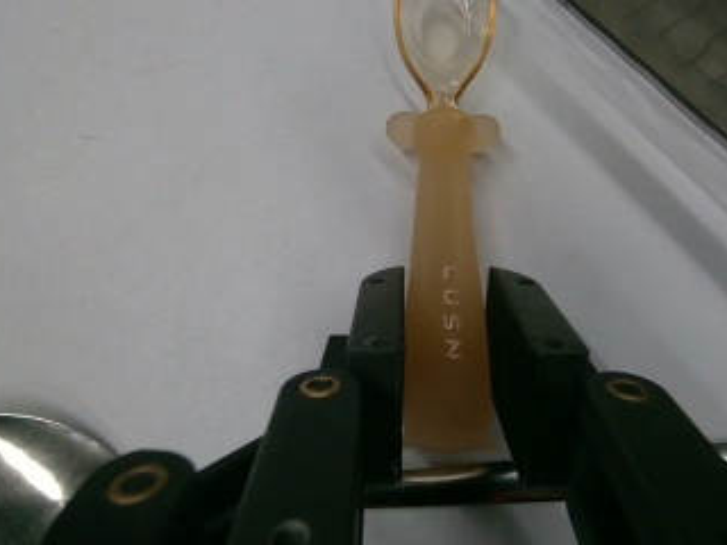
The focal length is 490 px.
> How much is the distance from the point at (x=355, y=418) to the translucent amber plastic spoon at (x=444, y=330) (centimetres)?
2.8 cm
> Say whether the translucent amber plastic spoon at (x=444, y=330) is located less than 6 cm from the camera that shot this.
No
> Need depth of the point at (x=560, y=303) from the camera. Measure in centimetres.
11.0 cm
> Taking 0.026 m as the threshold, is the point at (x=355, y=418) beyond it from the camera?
Yes
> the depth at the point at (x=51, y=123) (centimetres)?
13.5 cm
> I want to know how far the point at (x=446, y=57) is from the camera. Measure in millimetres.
134 mm
